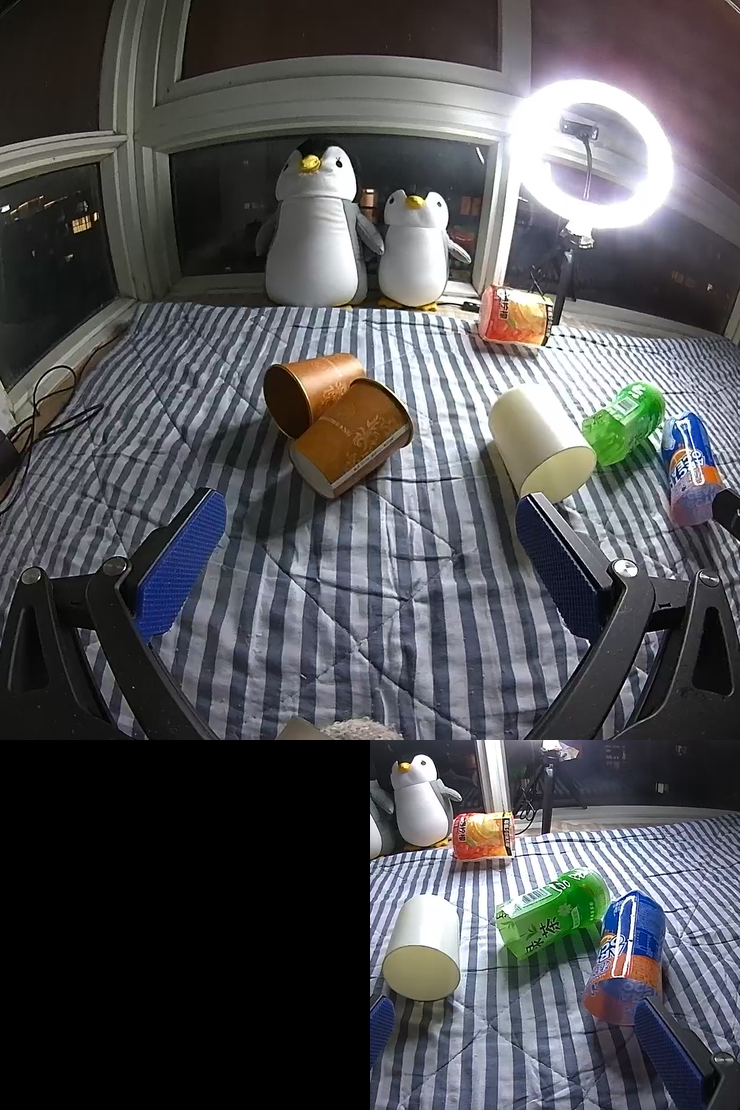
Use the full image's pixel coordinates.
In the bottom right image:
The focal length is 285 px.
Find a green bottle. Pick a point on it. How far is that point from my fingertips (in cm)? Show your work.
Where the fingertips would meet: pixel (515, 992), depth ≈ 12.9 cm
Green bottle: pixel (553, 917), depth ≈ 28.4 cm
Forward = object depth − fingertip depth = 28.4 − 12.9 = 15.5 cm
Right of the fingertips ≈ 3.9 cm
Down from the fingertips ≈ -3.3 cm
Distance = √(forward² + right² + down²) = √(15.5² + 3.9² + (-3.3)²) = 16.3 cm
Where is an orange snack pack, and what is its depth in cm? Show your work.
Position in the image: (484, 837)
Opposite edges: (451, 838), (515, 836)
Span in pixels = √((515 − 451)² + (838 − 836)²) = 64 px
Real span ≈ 10.3 cm
Depth = focal length × real span ÷ span in pixels = 285 × 10.3 ÷ 64 = 45.9 cm
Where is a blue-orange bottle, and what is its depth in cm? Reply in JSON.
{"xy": [628, 958], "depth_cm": 20.7}
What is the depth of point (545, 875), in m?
0.436
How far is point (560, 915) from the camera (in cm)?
28.7
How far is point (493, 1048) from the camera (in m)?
0.223
